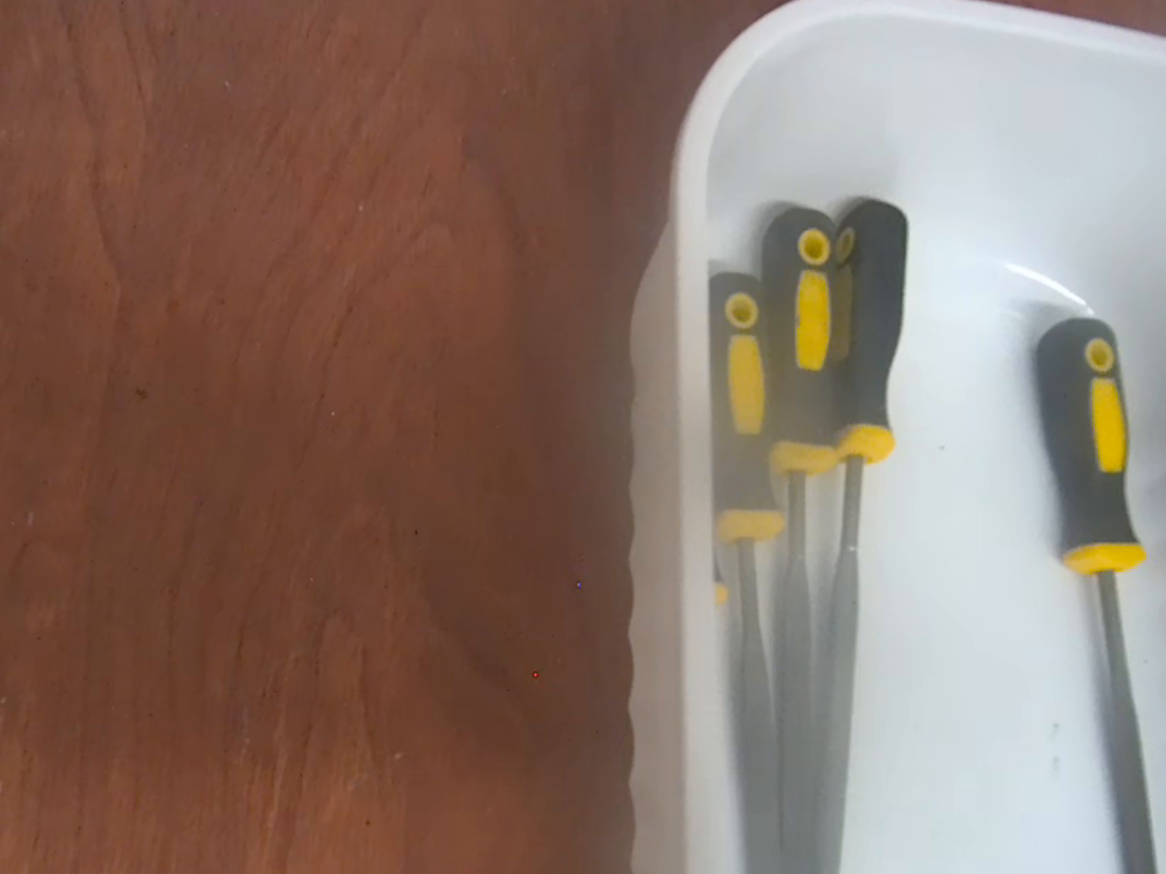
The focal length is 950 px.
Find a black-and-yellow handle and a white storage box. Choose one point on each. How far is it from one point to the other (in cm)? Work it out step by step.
Black-and-yellow handle: at (1075, 361), depth ~ 25.1 cm
White storage box: at (1104, 170), depth ~ 24.9 cm
Gap in the image plane ~ 4.7 cm
Depth gap = 25.1 - 24.9 = 0.2 cm
Total distance = sqrt(gap in the image plane**2 + depth gap**2) = sqrt(4.7**2 + 0.2**2) = 4.7 cm
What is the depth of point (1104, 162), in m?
0.247
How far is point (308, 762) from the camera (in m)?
0.207
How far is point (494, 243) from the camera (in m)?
0.240
